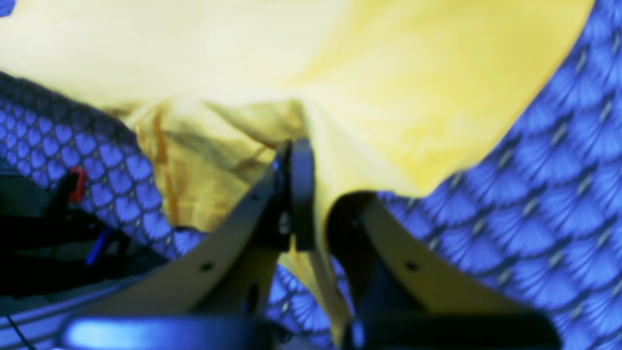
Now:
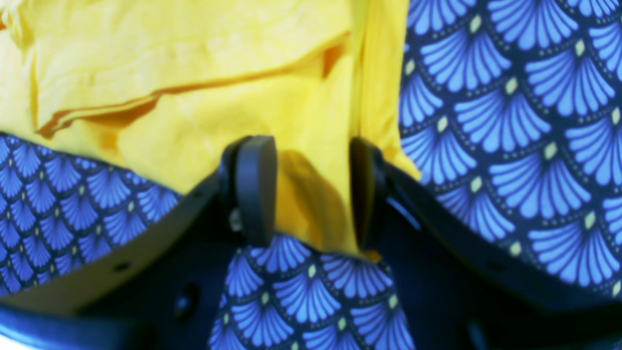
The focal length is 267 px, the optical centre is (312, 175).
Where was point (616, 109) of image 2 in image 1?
out of view
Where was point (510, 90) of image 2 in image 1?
out of view
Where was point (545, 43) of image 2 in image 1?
out of view
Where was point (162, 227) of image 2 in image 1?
on the gripper
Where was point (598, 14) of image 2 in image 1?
out of view
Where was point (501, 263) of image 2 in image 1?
on the gripper
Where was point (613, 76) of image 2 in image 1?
out of view
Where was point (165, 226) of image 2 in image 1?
on the gripper
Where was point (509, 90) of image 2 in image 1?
out of view
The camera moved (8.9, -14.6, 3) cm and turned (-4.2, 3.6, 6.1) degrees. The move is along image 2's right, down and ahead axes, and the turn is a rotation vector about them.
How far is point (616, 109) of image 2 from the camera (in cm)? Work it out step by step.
Match in image 1: out of view, so can't triangulate
Depth ≈ 9.2 cm
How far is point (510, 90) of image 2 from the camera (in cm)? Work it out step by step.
Match in image 1: out of view, so can't triangulate
Depth ≈ 10.0 cm
